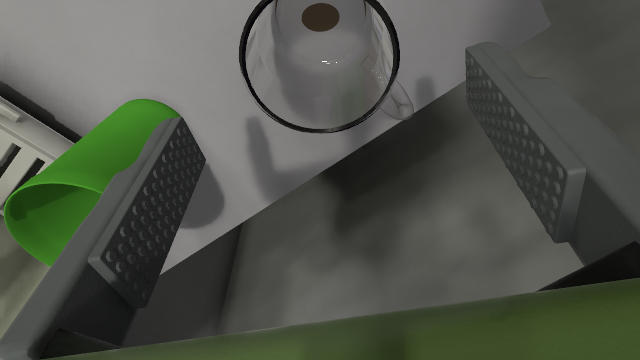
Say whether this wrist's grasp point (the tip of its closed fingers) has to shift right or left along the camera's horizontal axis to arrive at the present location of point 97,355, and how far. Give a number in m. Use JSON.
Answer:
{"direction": "left", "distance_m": 0.033}

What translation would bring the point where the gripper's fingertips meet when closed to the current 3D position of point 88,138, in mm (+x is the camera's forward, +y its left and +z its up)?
(73, 133, -3)

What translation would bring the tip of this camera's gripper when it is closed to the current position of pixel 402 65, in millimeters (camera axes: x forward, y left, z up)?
(106, -53, 49)

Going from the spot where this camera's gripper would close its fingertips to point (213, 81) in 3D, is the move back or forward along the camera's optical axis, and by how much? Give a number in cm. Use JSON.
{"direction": "forward", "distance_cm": 11.5}

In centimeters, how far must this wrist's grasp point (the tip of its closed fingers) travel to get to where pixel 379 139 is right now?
58.6

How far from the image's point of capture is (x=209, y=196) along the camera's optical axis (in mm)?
324

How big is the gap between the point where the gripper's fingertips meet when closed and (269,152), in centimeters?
15.6

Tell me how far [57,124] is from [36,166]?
0.036m

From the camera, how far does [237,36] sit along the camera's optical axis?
239 millimetres

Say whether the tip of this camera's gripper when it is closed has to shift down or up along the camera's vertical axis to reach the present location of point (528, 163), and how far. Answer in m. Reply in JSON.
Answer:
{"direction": "down", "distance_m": 0.023}

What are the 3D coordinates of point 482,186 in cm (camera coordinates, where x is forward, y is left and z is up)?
(48.6, -20.7, -0.8)

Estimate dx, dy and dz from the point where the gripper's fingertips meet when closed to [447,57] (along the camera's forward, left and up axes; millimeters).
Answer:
(103, -82, 53)

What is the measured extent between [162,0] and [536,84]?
0.213 metres

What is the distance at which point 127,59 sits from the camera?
249mm

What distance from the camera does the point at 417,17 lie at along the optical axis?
0.231 metres

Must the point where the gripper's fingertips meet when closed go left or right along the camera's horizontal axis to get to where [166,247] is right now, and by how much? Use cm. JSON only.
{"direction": "left", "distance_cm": 4.9}

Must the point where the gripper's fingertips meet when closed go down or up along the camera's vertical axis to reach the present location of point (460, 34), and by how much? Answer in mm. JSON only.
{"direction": "up", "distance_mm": 64}

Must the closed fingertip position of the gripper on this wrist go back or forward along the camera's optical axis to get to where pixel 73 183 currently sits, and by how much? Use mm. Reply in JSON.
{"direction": "forward", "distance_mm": 34}

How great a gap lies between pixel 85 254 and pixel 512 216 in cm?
43.6

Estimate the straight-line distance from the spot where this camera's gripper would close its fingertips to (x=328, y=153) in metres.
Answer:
0.151
